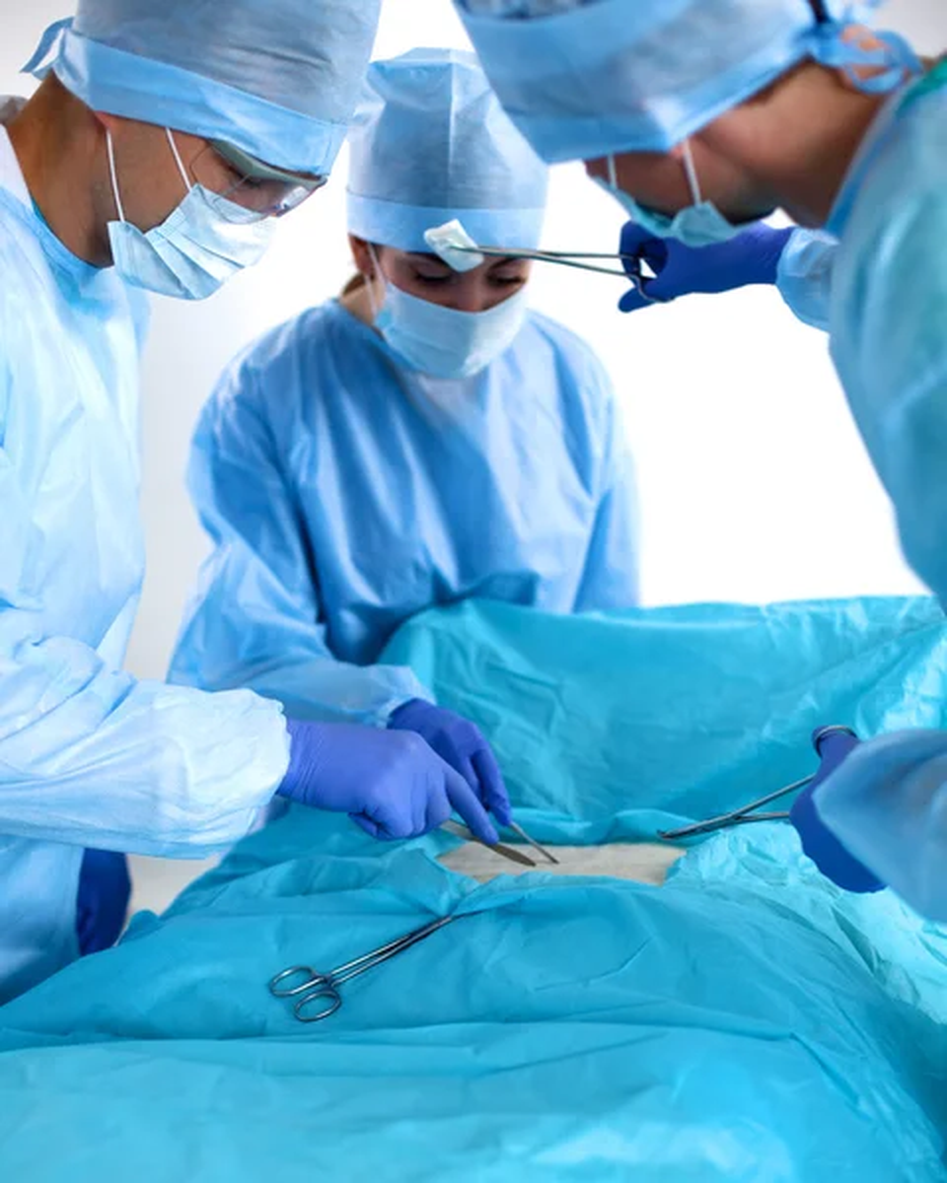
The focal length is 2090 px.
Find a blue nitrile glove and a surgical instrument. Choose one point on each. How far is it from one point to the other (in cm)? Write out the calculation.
Blue nitrile glove: at (379, 781), depth ≈ 152.1 cm
Surgical instrument: at (478, 253), depth ≈ 176.3 cm
Gap across the image ≈ 43.0 cm
Depth gap = 176.3 - 152.1 = 24.2 cm
Total distance = √(gap across the image² + depth gap²) = √(43.0² + 24.2²) = 49.3 cm
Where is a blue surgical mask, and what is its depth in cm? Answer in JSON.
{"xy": [188, 241], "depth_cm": 150.4}
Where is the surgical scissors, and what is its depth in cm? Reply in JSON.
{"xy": [756, 805], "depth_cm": 158.1}
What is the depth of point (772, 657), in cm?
177.3
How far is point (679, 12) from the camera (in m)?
1.164
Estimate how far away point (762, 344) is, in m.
2.550
